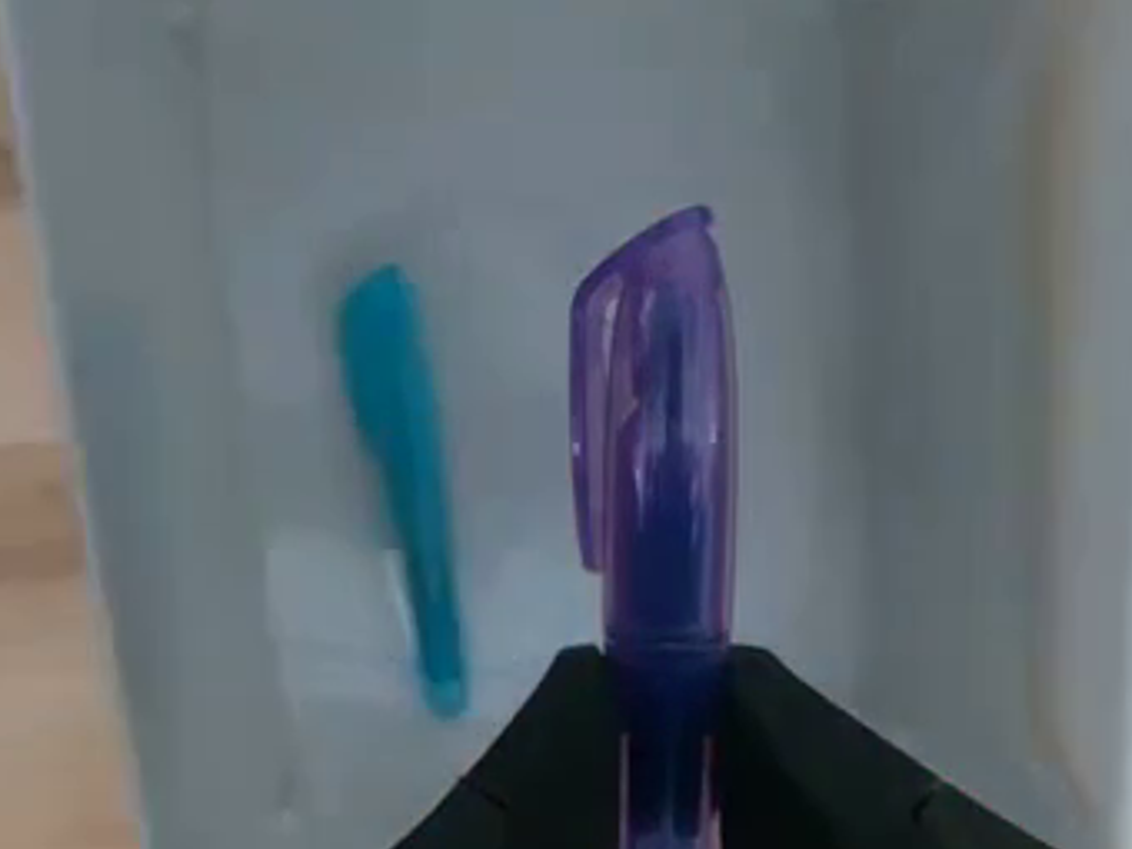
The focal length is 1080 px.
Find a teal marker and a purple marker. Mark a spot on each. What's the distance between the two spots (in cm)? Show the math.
Teal marker: pixel (404, 477), depth: about 21.3 cm
Purple marker: pixel (657, 511), depth: about 9.5 cm
Gap across the image: about 4.2 cm
Depth gap = 21.3 - 9.5 = 11.8 cm
Total distance = sqrt(gap across the image^2 + depth gap^2) = sqrt(4.2^2 + 11.8^2) = 12.5 cm
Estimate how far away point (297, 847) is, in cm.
22.9
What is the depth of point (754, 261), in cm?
21.7
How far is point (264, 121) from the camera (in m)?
0.20
